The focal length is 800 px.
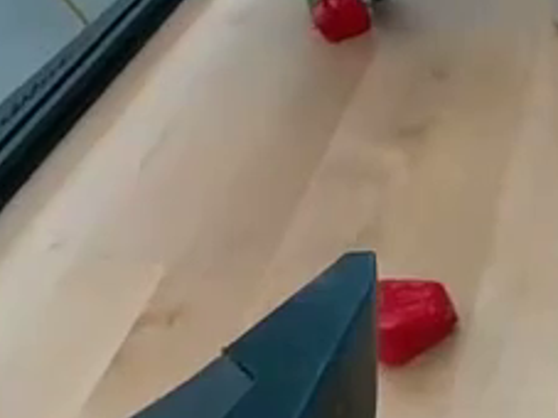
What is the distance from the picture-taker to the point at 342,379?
7.8 centimetres

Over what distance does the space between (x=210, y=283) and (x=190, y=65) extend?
0.181 metres

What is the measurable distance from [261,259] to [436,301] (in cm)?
9.2

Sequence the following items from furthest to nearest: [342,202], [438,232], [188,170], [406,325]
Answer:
[188,170] > [342,202] > [438,232] > [406,325]

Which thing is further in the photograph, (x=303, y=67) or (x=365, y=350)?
(x=303, y=67)

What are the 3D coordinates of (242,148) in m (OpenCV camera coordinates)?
(-0.018, -0.032, 0.421)

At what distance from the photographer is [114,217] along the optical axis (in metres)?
0.406

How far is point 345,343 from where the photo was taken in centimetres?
7.9

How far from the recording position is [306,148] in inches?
16.06

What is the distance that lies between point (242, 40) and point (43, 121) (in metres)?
0.127

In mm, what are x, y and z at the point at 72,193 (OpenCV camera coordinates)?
(-103, -9, 427)

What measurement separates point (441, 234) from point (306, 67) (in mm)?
160

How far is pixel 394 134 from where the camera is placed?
15.69 inches

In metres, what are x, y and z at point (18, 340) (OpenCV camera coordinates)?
(-0.108, 0.055, 0.361)

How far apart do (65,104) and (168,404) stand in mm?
423

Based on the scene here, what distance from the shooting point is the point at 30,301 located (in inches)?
14.85

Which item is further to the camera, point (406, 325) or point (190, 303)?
point (190, 303)

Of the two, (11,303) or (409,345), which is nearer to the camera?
(409,345)

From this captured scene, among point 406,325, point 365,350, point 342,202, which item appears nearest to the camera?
point 365,350

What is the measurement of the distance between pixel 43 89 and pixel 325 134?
172 mm

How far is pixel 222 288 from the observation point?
13.90 inches

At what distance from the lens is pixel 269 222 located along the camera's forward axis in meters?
0.375

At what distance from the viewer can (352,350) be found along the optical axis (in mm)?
81
